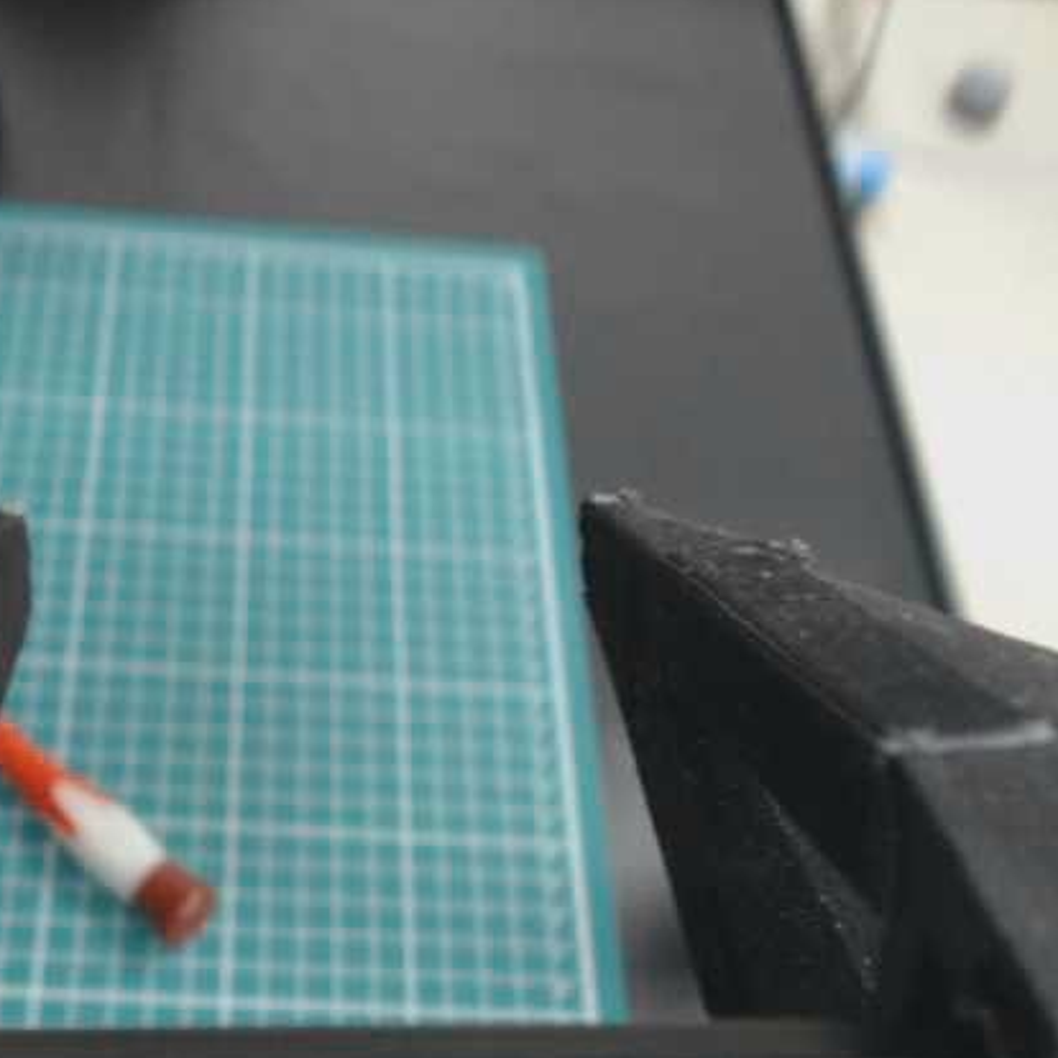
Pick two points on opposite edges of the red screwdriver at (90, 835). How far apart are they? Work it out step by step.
True size ≈ 1.8 cm
Endpoints: (71, 855), (119, 806)
Apparent size = √((119 - 71)² + (855 - 806)²) = 69 px
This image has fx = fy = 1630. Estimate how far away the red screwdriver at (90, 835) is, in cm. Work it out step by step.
Depth = focal length · true size / apparent size = 1630 · 1.8 / 69 = 42.5 cm
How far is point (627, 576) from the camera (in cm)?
15.3
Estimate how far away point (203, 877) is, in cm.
45.1
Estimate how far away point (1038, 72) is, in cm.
272.5
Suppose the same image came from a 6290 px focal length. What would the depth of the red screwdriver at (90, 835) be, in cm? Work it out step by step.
Depth = focal length · true size / apparent size = 6290 · 1.8 / 69 = 164.1 cm
